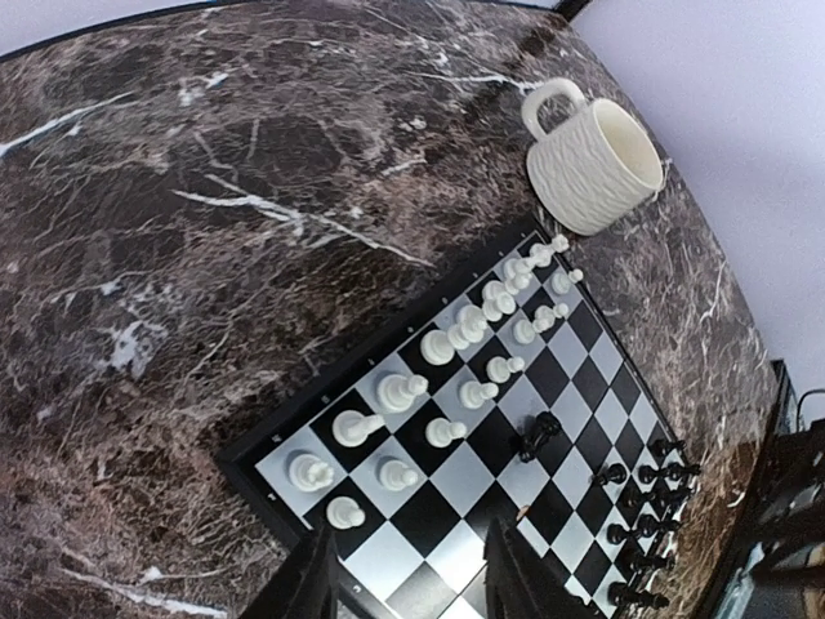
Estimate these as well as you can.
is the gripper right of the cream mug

no

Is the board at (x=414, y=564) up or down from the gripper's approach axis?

down

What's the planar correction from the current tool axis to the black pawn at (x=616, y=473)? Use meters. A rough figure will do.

right by 0.15, down by 0.13

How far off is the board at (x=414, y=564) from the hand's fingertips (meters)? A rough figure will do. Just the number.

0.14

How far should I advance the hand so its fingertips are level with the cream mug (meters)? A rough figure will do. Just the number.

0.27

